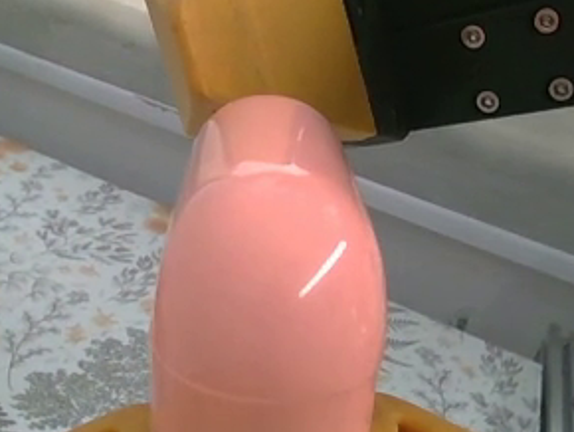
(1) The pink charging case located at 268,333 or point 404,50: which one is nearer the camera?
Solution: pink charging case located at 268,333
